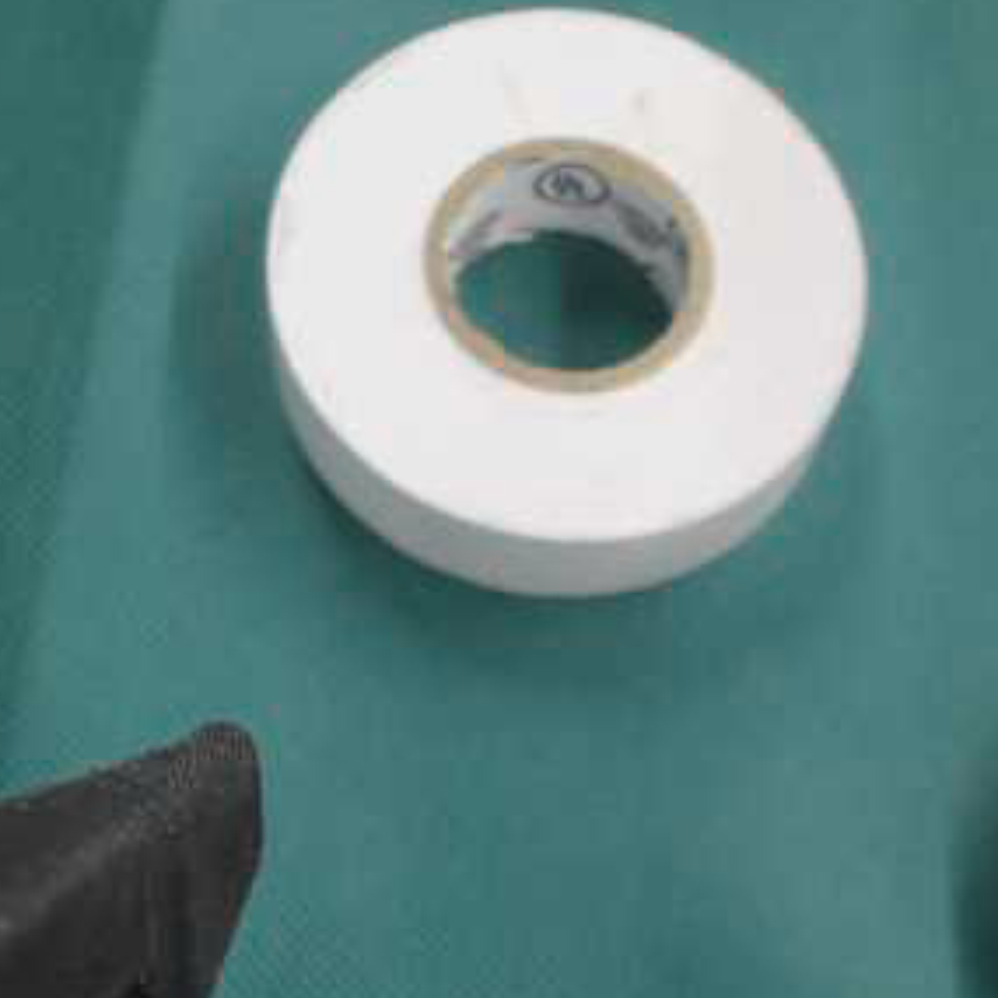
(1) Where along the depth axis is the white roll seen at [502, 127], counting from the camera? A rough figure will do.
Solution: About 28 cm.
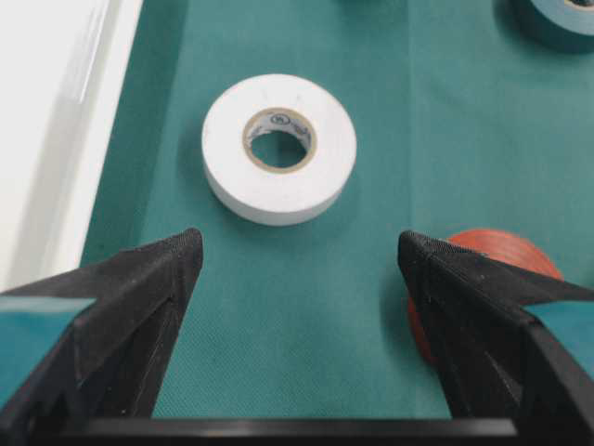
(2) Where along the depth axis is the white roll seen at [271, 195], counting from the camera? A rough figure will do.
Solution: About 27 cm.
